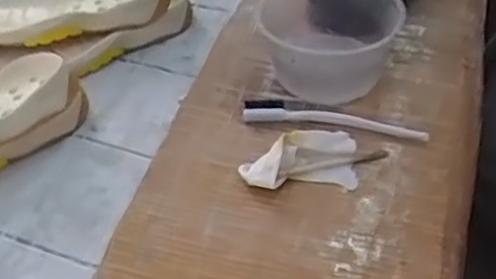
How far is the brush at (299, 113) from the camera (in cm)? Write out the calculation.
Edge pixels: (242, 113), (429, 134)
Actual span parallel to the image plane ≈ 17.6 cm
Span in pixels = √((429 - 242)² + (134 - 113)²) = 188 px
Focal length ≈ 720 px
Depth = focal length · actual span / span in pixels = 720 · 17.6 / 188 = 67.4 cm
